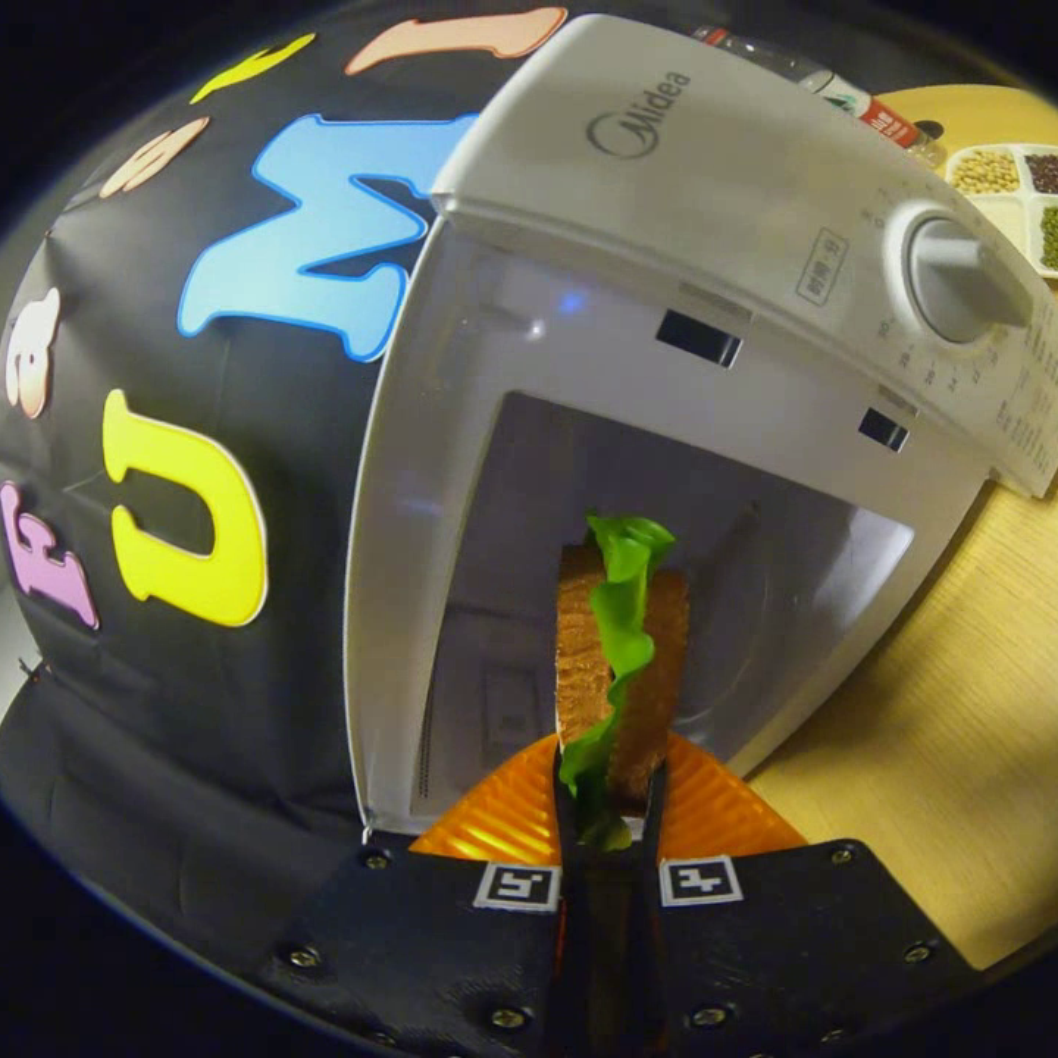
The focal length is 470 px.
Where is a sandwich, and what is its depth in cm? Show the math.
Position in the image: (619, 597)
Edge pixels: (556, 681), (680, 685)
Apparent size = sqrt((680 - 556)**2 + (685 - 681)**2) = 124 px
Actual size ~ 3.0 cm
Distance from the camera = focal length * actual size / apparent size = 470 * 3.0 / 124 = 11.4 cm
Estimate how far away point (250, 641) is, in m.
0.457
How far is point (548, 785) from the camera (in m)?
0.098
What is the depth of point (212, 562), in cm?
40.5
